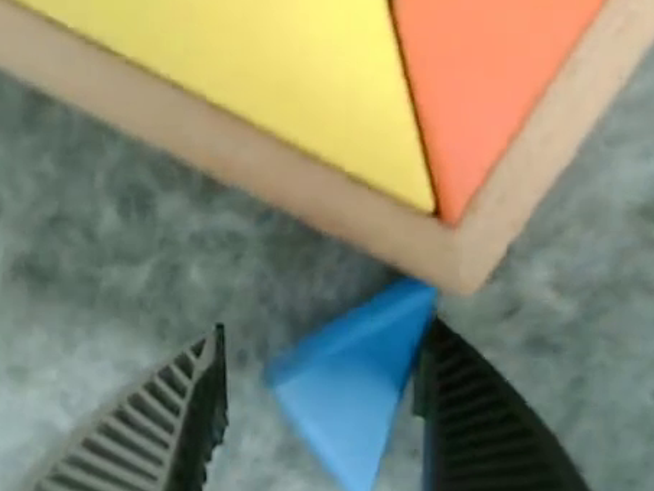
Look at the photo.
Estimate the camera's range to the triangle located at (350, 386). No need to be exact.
11 cm

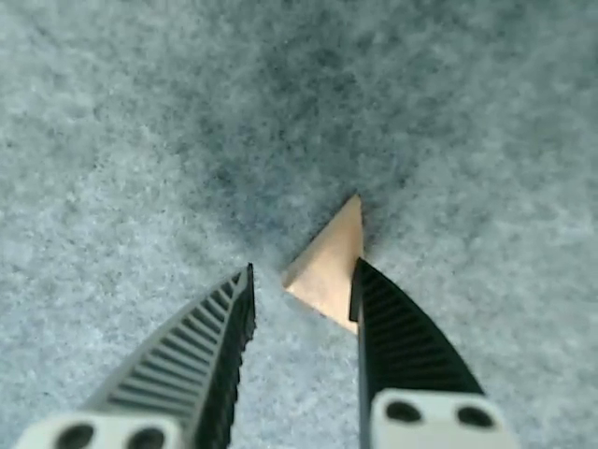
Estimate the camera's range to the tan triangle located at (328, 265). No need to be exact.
13 cm

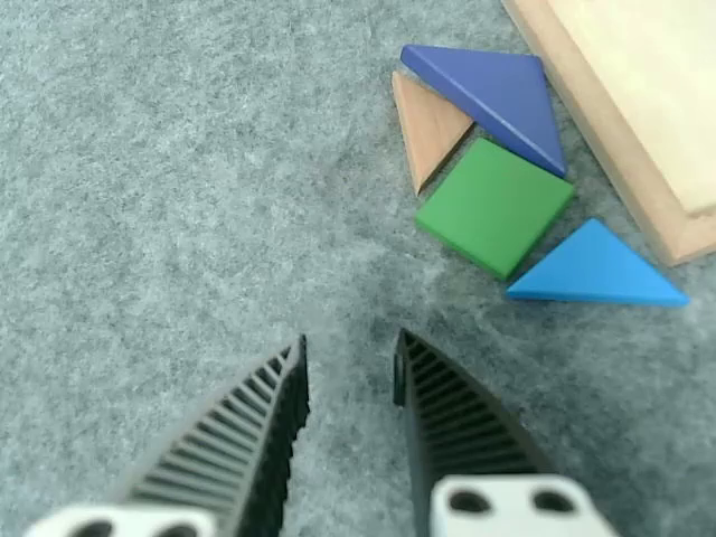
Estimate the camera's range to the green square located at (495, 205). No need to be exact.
15 cm

